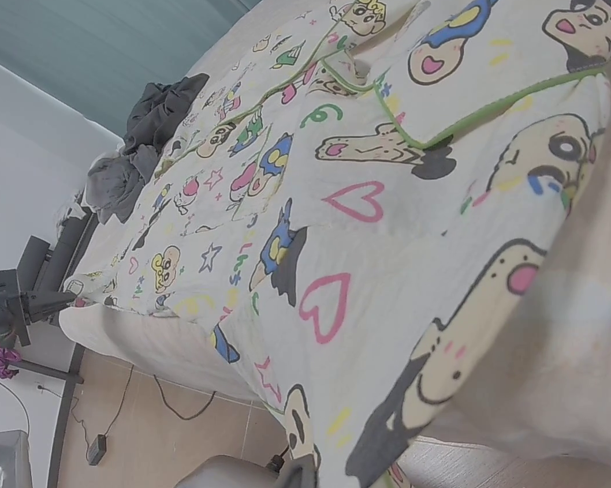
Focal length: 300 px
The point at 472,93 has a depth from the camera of 10.7 cm.
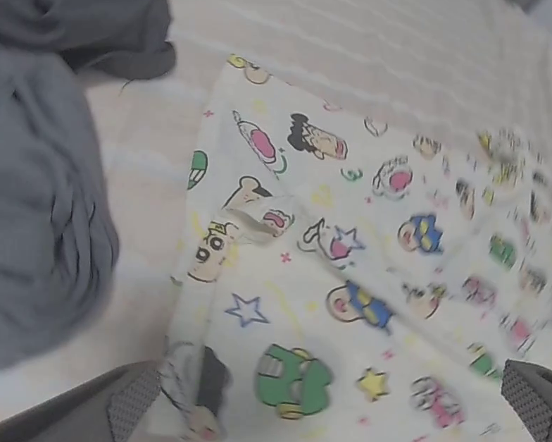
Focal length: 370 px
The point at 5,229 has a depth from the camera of 14.4 cm.
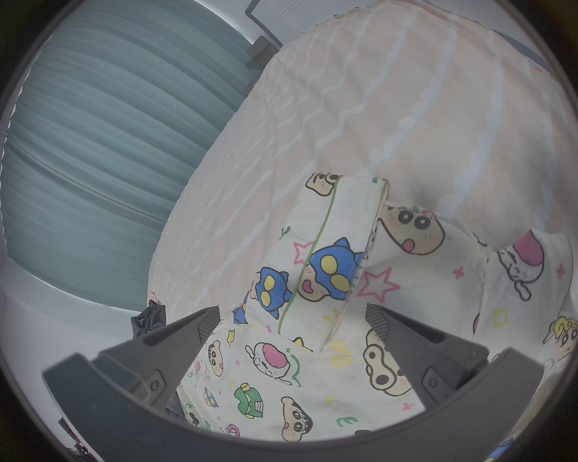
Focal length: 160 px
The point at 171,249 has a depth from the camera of 60.0 cm.
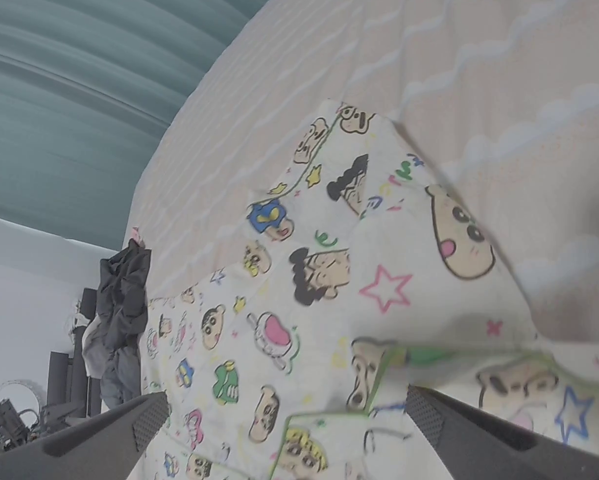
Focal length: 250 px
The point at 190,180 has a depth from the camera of 54.6 cm.
